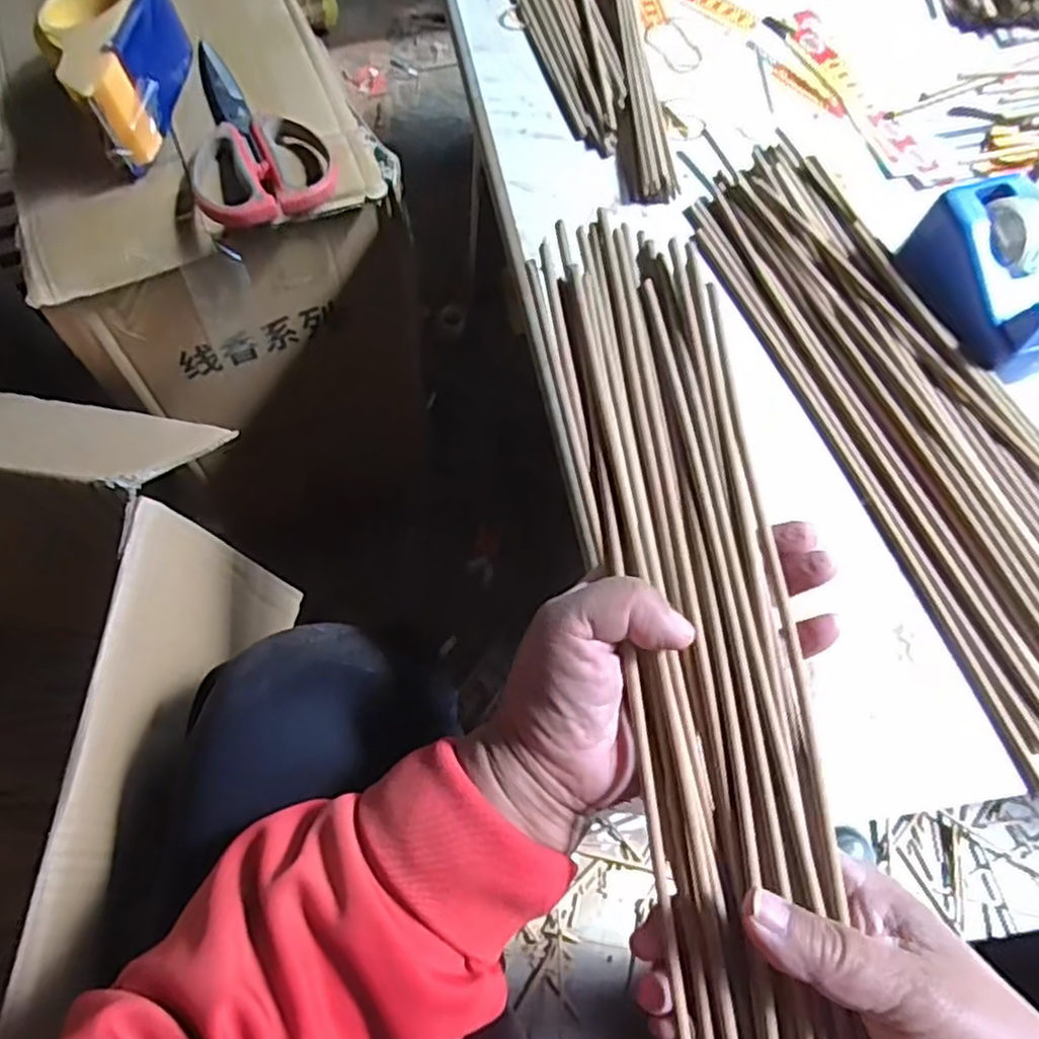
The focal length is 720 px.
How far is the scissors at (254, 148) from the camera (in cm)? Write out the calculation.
Edge pixels: (212, 47), (212, 221)
Real size parallel to the image plane ≈ 12.6 cm
Size in the image = 221 - 47 = 174 px
Distance from the camera = focal length * real size / size in the image = 720 * 12.6 / 174 = 52.1 cm
